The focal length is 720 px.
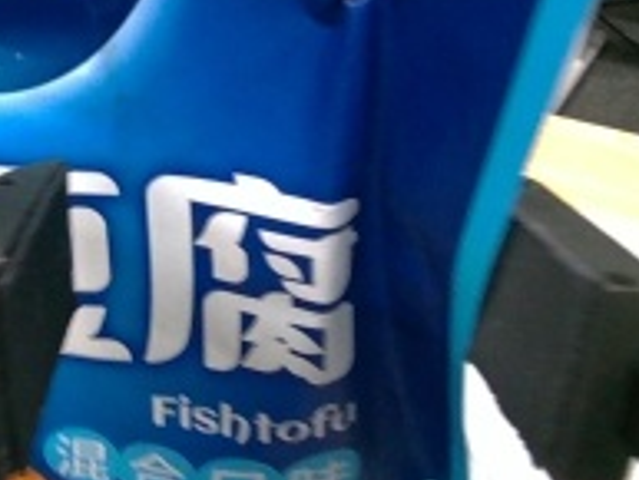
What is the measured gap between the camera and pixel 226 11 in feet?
0.313

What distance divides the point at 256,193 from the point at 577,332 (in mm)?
48

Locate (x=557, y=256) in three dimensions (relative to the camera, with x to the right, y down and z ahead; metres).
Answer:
(0.025, 0.002, 0.084)

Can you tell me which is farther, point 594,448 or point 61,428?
point 61,428

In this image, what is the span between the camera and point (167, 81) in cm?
10.2

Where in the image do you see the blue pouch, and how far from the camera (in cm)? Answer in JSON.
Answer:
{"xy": [157, 124], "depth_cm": 10.5}

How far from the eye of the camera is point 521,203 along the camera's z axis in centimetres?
9.4

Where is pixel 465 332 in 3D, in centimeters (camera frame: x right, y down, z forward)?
(1.7, 1.1, 9.4)

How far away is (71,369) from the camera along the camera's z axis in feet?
0.369

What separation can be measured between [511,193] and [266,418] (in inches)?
2.59

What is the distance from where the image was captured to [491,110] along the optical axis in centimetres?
8.0

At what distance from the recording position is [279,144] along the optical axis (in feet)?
0.339

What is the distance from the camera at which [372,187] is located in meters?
0.108

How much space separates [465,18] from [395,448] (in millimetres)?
80

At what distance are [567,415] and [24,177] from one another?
70mm

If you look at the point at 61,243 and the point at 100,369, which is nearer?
the point at 61,243

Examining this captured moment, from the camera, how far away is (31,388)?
80 mm
